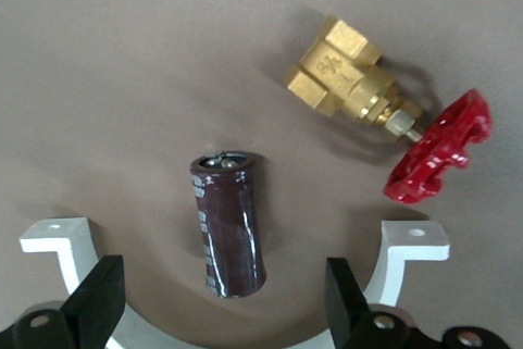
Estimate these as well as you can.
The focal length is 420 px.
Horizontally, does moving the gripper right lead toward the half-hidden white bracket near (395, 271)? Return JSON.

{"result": true}

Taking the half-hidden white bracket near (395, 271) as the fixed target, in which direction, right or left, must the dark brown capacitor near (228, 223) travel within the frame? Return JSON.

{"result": "right"}

